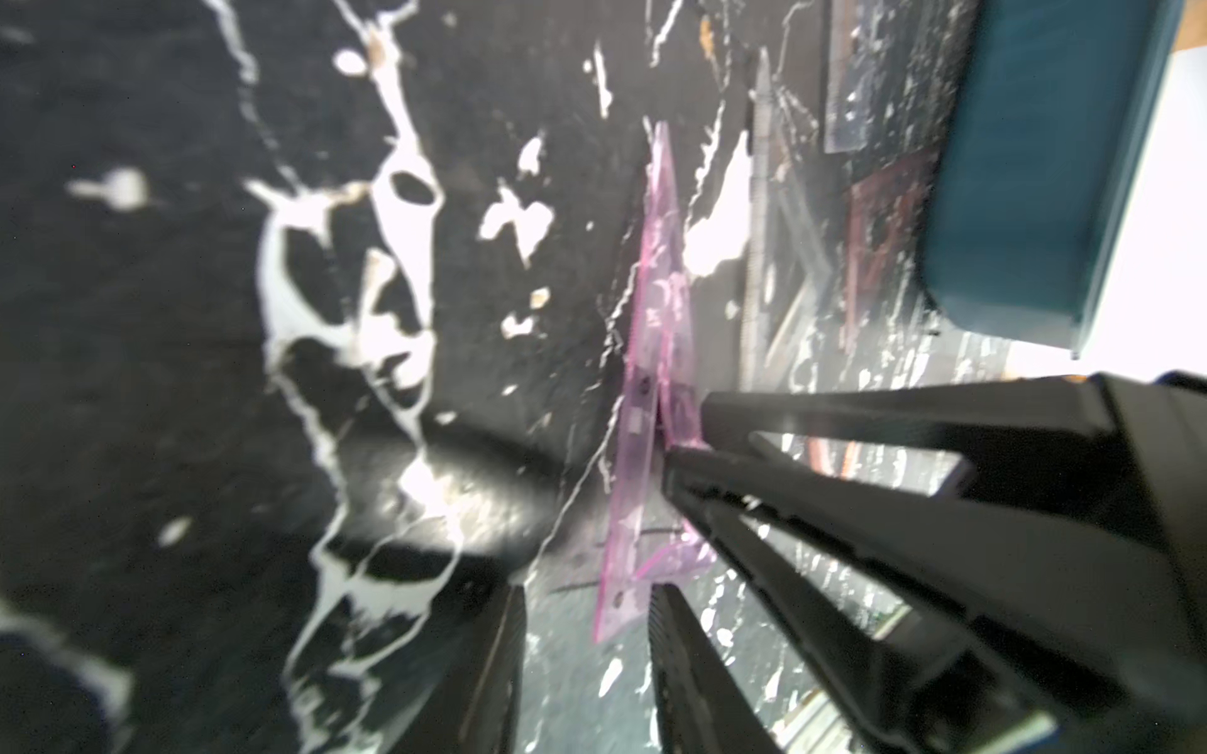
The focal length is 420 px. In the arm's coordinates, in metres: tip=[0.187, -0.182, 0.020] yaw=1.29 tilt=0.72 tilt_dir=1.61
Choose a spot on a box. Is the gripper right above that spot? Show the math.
Box: pixel (1044, 162)
Where the gripper would land: (558, 576)
Gap right in the picture ~ 0.230 m
Gap up in the picture ~ 0.106 m
Picture right, in the arm's axes = (cos(yaw), sin(yaw)) = (cos(1.29), sin(1.29)) = (0.277, 0.961)
Picture up, in the arm's axes = (-sin(yaw), cos(yaw)) = (-0.961, 0.277)
Move = gap right * picture right + gap up * picture up = 0.230 * (0.277, 0.961) + 0.106 * (-0.961, 0.277) = (-0.038, 0.250) m
Target = tip + move = (0.187, -0.182) + (-0.038, 0.250) = (0.149, 0.068) m
Length of the move = sqrt((-0.038)**2 + 0.250**2) = 0.253 m
Lined up (within 0.02 m)? 0.253 >= 0.02, so no
